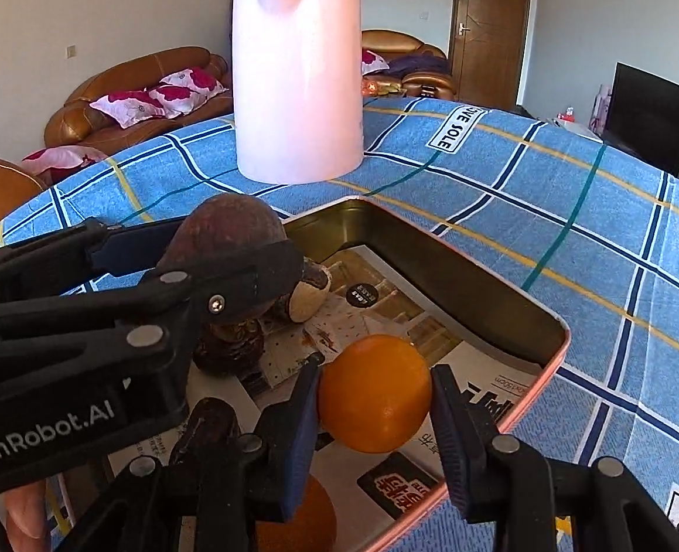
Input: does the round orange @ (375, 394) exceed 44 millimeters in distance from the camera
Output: yes
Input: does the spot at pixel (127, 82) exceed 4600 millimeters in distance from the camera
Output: no
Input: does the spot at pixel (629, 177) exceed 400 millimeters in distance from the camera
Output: no
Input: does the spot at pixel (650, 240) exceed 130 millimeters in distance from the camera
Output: yes
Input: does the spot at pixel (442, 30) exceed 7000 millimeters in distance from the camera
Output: no
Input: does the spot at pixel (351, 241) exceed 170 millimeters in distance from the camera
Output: yes
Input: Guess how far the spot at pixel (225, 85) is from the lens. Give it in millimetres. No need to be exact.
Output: 2715 millimeters, roughly.
